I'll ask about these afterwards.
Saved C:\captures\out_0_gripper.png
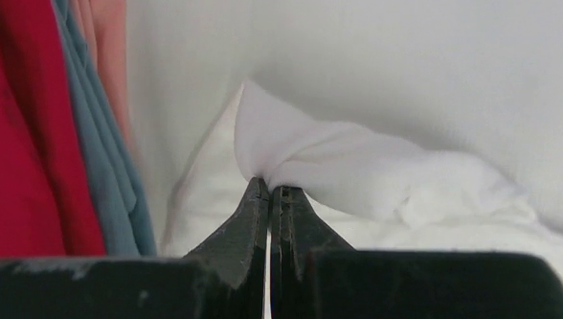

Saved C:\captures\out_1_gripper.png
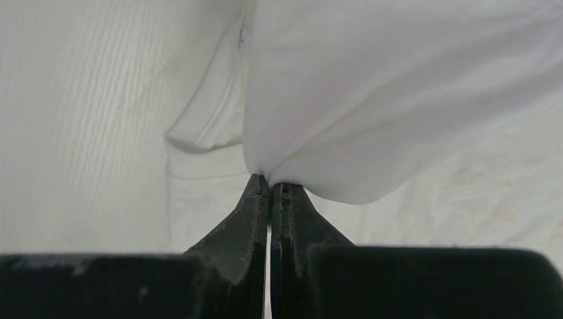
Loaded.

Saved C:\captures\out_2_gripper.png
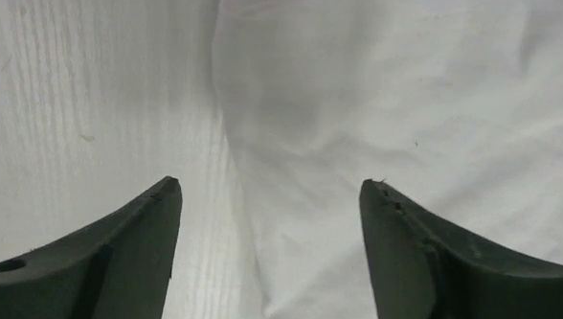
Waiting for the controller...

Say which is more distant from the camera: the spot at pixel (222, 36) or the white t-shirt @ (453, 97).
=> The white t-shirt @ (453, 97)
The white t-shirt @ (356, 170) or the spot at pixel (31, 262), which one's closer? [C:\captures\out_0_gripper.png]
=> The spot at pixel (31, 262)
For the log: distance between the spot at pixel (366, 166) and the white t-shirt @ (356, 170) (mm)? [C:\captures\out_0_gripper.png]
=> 5 millimetres
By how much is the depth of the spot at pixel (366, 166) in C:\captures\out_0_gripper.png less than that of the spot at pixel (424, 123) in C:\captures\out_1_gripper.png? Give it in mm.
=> 57 millimetres
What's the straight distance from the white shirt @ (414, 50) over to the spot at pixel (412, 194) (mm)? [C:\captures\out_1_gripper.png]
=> 100 millimetres
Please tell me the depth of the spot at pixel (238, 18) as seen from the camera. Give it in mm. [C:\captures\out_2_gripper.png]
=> 160 millimetres
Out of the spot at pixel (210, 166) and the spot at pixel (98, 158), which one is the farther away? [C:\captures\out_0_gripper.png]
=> The spot at pixel (210, 166)
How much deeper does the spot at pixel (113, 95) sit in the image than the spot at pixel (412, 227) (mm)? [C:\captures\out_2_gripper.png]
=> 71 millimetres
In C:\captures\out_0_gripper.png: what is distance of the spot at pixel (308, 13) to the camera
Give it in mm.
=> 220 millimetres
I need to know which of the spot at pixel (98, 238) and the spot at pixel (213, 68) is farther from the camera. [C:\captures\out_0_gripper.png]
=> The spot at pixel (213, 68)
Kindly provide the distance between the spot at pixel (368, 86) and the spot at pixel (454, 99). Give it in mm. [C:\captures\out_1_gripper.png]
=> 56 millimetres
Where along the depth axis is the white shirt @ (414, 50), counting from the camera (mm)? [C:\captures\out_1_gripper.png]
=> 225 millimetres
